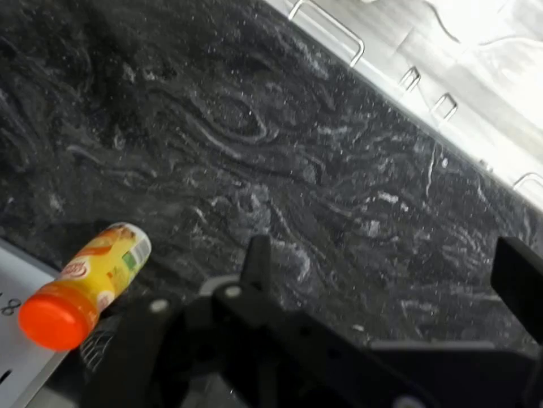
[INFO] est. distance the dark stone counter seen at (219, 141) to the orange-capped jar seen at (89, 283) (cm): 21
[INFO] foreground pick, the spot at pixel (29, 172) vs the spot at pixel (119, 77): spot at pixel (119, 77)
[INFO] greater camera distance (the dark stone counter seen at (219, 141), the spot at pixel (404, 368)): dark stone counter seen at (219, 141)
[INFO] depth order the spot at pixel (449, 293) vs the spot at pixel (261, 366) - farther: spot at pixel (449, 293)
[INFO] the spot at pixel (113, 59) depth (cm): 46
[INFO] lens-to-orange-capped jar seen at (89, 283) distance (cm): 46
